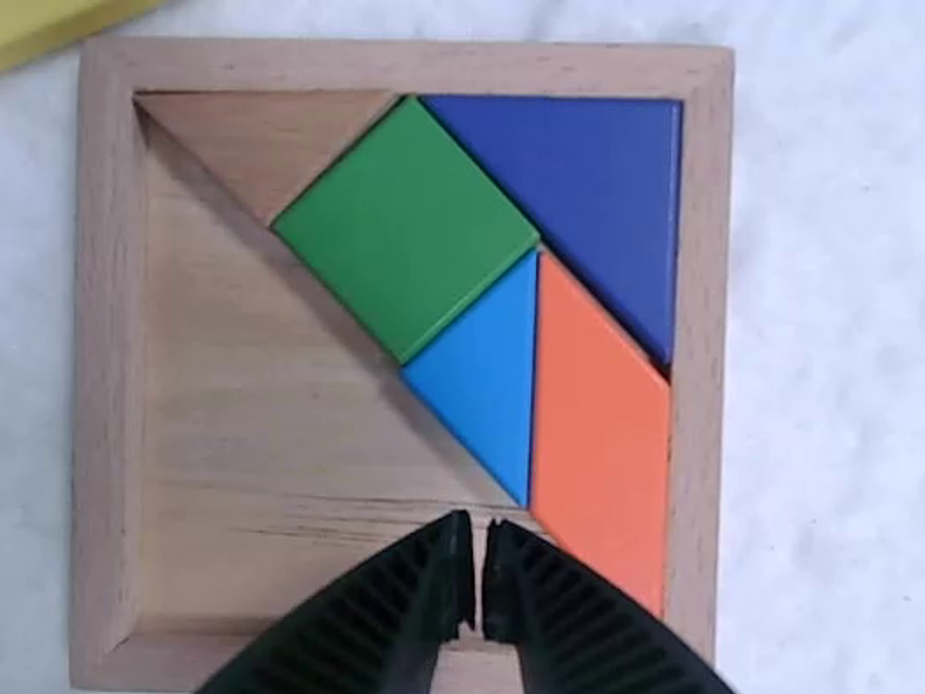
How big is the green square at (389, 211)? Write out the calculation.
Actual span: about 3.4 cm
Endpoints: (341, 160), (473, 301)
Span in pixels = sqrt((473 - 341)^2 + (301 - 160)^2) = 193 px
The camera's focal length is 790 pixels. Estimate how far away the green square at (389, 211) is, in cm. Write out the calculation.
Depth = focal length * actual span / span in pixels = 790 * 3.4 / 193 = 13.9 cm
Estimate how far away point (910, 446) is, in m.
0.152
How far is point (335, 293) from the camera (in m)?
0.142
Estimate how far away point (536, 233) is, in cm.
14.1
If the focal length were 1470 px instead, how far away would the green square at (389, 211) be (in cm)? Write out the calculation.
Depth = focal length * actual span / span in pixels = 1470 * 3.4 / 193 = 25.9 cm
